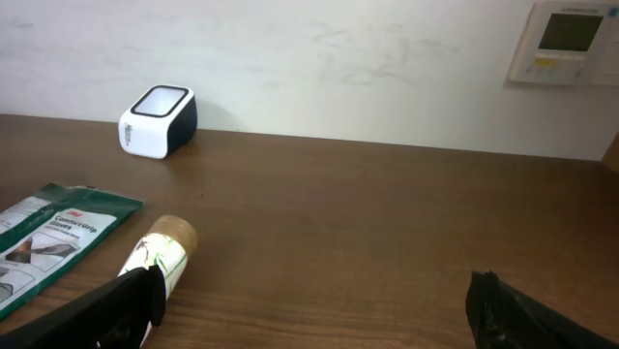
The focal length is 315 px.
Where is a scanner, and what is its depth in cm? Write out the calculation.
Location: (157, 120)
Opposite edges: (119, 121), (196, 121)
Span in the image = 196 − 119 = 77 px
Real span ≈ 12.6 cm
Distance = focal length × real span / span in the image = 315 × 12.6 / 77 = 51.5 cm
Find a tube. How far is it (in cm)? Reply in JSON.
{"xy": [158, 254], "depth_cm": 27.3}
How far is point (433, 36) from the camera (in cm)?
53.0
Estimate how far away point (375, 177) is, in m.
0.510
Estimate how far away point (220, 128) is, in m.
0.635
